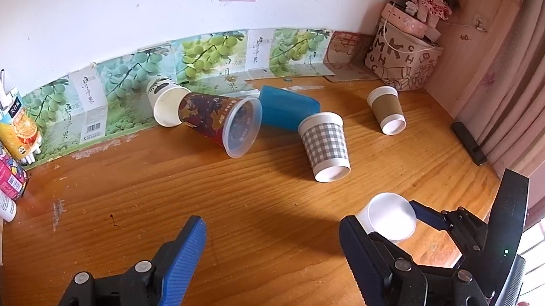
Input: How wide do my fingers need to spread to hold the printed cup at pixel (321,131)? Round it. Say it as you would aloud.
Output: Six centimetres.
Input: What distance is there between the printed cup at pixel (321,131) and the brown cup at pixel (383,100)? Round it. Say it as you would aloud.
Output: Twenty centimetres.
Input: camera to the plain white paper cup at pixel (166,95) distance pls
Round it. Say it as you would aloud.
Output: Thirty-two centimetres.
